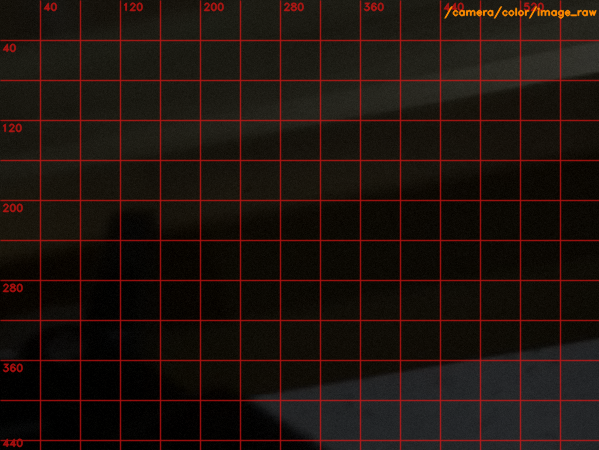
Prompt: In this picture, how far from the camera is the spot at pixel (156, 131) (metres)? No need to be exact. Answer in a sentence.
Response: It's 0.18m away.

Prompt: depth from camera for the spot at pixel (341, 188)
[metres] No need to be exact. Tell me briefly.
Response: Maybe 0.30m.

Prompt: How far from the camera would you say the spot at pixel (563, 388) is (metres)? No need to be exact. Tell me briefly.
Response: 0.18m, roughly.

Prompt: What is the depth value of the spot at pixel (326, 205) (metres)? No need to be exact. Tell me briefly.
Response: Close to 0.30m.

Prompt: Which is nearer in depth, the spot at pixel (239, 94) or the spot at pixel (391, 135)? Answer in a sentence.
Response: The spot at pixel (239, 94) is closer.

